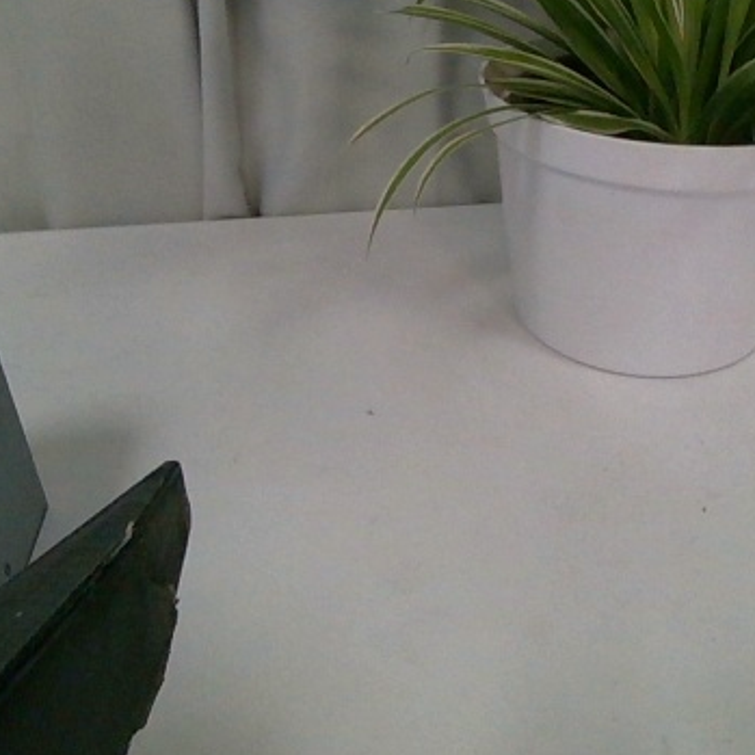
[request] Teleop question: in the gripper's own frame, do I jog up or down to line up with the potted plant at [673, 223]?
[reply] down
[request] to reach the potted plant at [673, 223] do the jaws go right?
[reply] yes
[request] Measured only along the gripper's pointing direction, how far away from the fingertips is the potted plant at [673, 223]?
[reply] 26.4 cm
